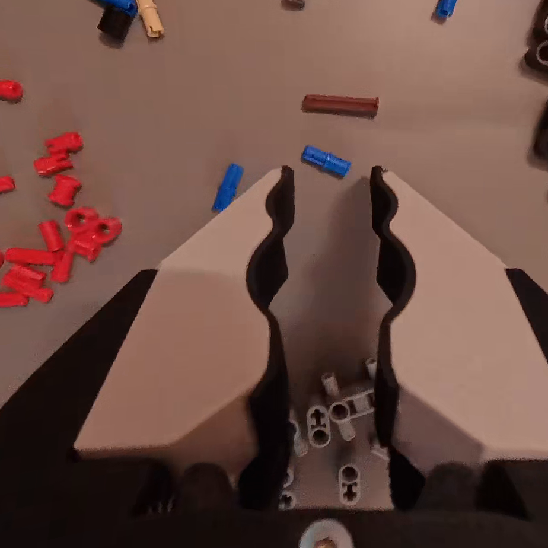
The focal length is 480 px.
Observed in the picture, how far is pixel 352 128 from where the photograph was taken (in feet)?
0.50

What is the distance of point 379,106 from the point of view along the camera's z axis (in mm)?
149

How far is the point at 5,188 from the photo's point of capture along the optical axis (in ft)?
0.53

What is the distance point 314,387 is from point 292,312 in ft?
0.09

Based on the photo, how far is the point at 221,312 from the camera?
0.09 metres

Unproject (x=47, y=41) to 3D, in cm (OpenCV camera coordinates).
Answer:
(-7.0, -7.5, 15.3)

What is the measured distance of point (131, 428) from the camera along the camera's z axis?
7.1cm

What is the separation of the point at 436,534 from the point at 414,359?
27 millimetres

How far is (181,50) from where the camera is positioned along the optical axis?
0.15 m

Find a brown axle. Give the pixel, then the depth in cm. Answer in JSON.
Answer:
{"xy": [340, 105], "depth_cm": 14.6}

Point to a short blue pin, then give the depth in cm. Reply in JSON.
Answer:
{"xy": [325, 161], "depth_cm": 15.1}

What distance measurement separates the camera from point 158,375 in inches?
3.04

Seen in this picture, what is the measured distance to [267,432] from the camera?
0.08 metres

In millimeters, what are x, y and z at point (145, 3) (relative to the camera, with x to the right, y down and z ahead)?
(-38, -83, 143)
